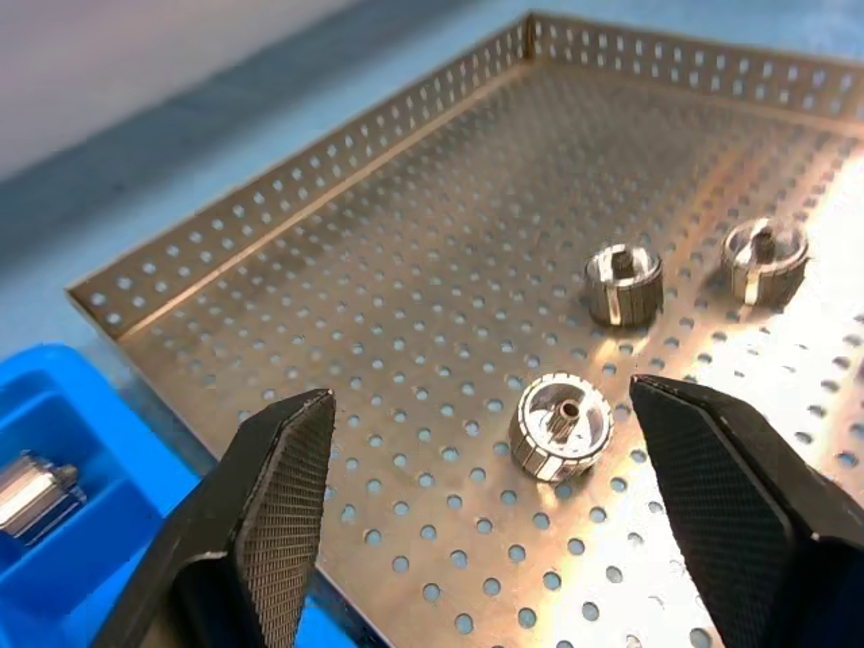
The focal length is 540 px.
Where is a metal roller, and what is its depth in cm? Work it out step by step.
Pixel: (625, 276)
Edges: (587, 285), (662, 285)
Apparent size = 662 - 587 = 75 px
Physical size ≈ 3.3 cm
Depth = focal length × physical size / apparent size = 540 × 3.3 / 75 = 23.8 cm
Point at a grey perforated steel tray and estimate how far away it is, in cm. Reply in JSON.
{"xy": [397, 269], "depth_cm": 29.9}
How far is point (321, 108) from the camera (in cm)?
44.8
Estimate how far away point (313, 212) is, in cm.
33.7
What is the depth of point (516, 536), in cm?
19.7
